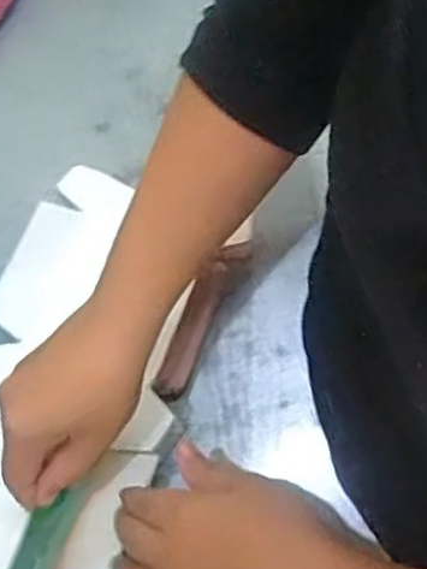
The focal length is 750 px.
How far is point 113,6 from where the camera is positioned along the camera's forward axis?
67.6 centimetres

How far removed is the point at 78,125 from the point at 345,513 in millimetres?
373

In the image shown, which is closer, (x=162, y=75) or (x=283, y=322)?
(x=283, y=322)

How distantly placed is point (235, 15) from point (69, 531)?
0.333 metres

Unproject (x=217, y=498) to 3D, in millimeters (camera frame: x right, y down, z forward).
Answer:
(3, 116, 436)

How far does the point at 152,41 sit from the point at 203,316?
257 mm

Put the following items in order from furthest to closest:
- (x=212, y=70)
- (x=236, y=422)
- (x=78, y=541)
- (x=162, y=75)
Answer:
(x=162, y=75), (x=236, y=422), (x=78, y=541), (x=212, y=70)

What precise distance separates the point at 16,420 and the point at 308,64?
26.7 cm

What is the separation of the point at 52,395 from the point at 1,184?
0.794 feet

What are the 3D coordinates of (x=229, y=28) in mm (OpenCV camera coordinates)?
(8, -148, 423)

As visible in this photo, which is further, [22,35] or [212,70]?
[22,35]

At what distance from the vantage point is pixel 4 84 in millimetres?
661

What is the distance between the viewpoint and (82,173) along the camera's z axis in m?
0.616

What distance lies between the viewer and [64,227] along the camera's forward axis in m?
0.591

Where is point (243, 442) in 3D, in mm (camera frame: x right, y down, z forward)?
(23, 110, 557)

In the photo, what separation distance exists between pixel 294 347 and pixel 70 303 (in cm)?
17.3

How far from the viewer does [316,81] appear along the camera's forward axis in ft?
1.455

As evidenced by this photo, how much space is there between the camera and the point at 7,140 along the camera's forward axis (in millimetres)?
646

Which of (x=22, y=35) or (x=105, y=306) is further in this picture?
(x=22, y=35)

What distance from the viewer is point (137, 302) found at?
459mm

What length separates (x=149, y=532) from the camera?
45.3 centimetres

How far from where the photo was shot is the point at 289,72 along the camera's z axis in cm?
44.0

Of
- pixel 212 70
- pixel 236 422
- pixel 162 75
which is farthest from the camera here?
pixel 162 75
